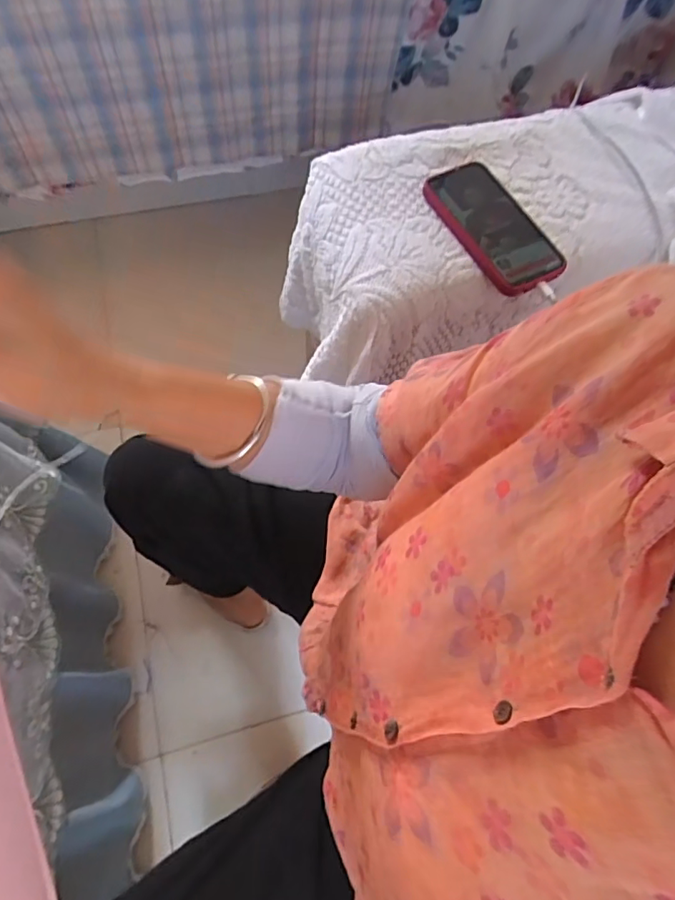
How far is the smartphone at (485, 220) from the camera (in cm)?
55.1
